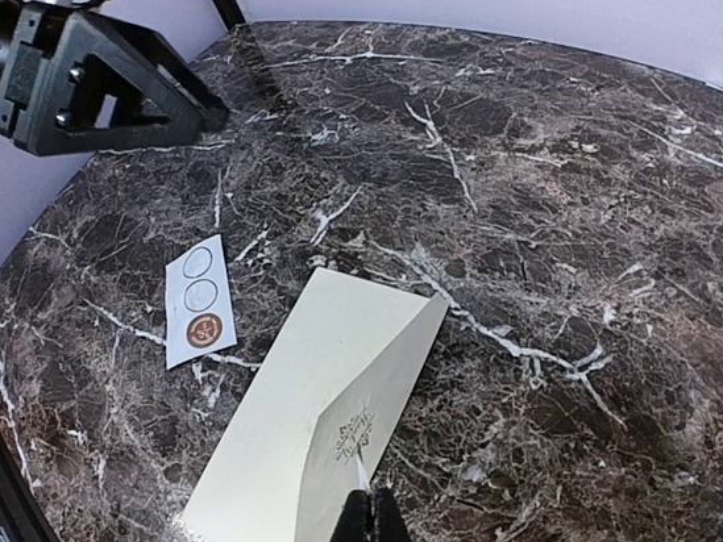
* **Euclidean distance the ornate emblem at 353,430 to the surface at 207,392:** 13.3 centimeters.
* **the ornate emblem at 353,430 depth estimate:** 24.9 centimeters.
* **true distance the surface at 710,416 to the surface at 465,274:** 19.8 centimeters.
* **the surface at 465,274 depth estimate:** 31.9 centimeters.
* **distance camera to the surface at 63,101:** 15.3 centimeters.
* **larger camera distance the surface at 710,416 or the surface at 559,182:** The surface at 559,182.
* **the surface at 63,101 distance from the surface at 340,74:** 41.3 centimeters.
